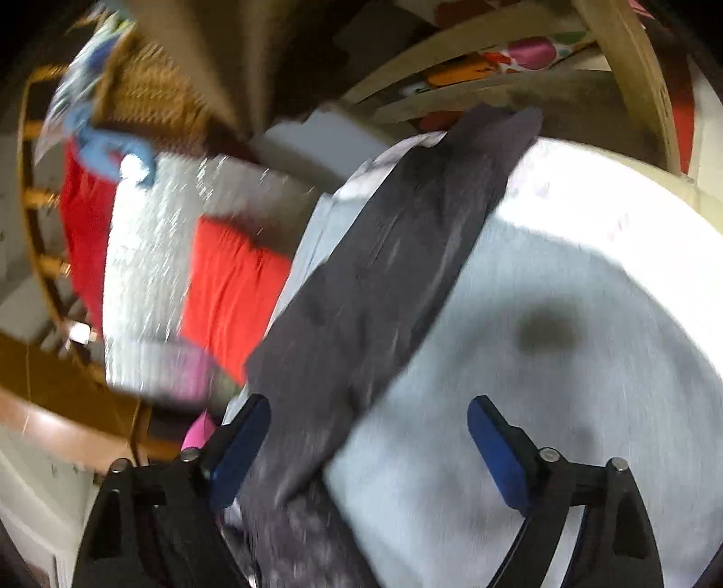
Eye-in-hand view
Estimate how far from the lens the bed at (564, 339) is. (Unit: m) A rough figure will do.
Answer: 0.09m
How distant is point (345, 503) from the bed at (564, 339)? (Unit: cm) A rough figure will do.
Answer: 19cm
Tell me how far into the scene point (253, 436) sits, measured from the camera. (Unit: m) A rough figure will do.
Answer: 0.09m
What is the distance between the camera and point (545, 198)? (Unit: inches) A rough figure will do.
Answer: 4in
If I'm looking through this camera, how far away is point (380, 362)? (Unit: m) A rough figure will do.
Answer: 0.18m
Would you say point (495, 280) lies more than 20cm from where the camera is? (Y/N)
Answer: N
